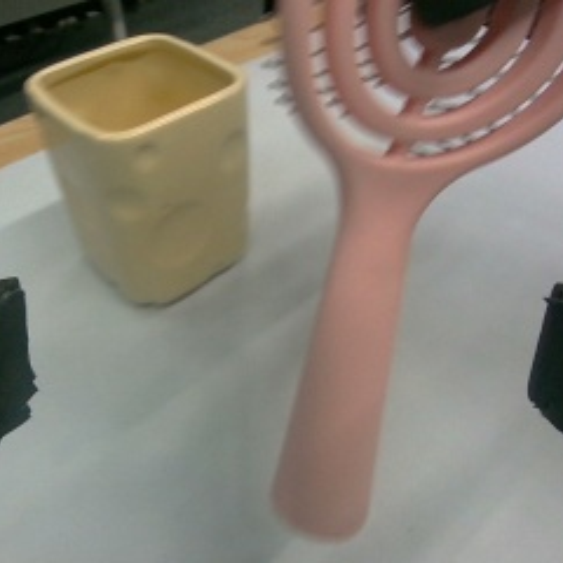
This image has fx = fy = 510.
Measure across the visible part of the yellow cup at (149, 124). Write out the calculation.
Real size ≈ 13.2 cm
Edge pixels: (118, 40), (206, 280)
Size in the image = √((206 − 118)² + (280 − 40)²) = 256 px
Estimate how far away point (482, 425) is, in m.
0.233
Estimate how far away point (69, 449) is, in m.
0.231
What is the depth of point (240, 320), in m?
0.278
